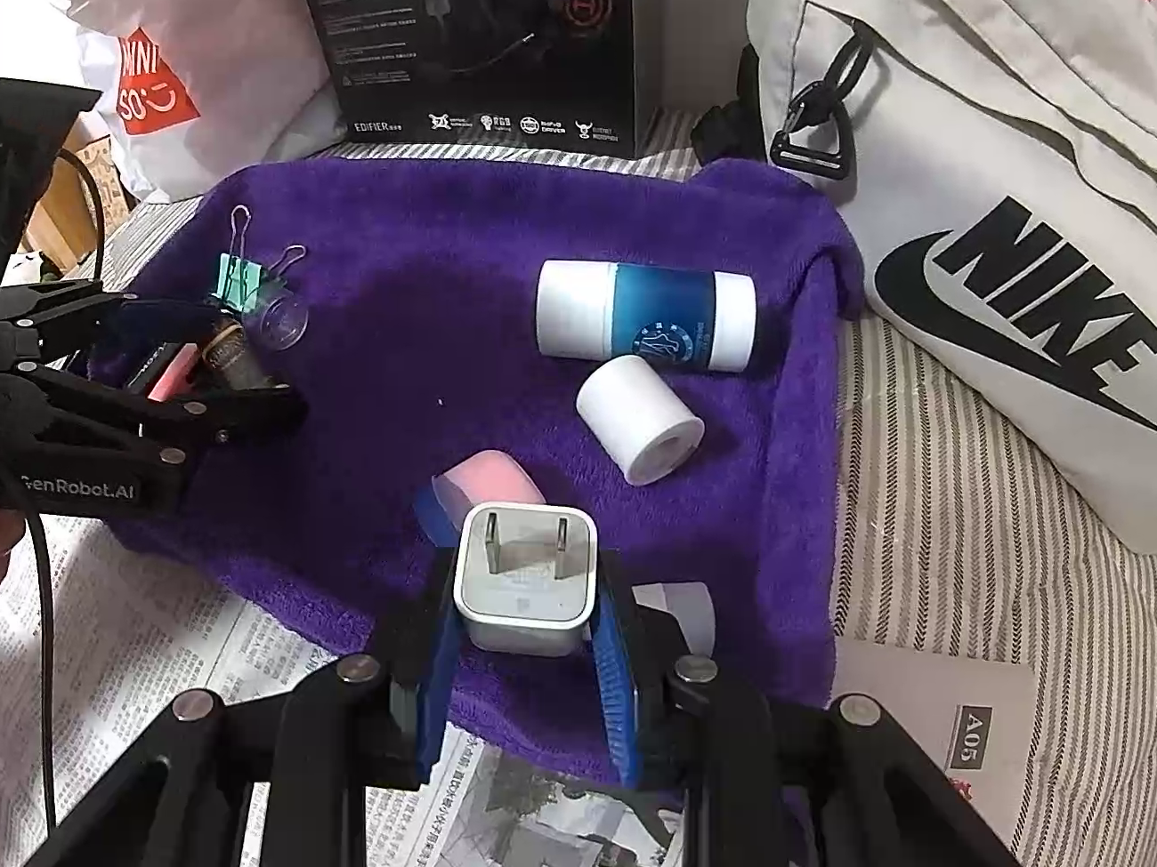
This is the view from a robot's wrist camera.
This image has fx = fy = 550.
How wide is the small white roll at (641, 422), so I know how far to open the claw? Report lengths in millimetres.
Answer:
28 mm.
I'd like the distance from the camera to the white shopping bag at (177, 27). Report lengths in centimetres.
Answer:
21.0 cm.
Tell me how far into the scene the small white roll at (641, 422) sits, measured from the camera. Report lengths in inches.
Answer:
6.2 in.
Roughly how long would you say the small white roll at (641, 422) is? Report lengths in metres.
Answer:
0.040 m.
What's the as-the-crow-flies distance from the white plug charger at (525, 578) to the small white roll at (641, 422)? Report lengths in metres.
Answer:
0.070 m.
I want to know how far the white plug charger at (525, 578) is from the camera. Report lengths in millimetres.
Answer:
105 mm.
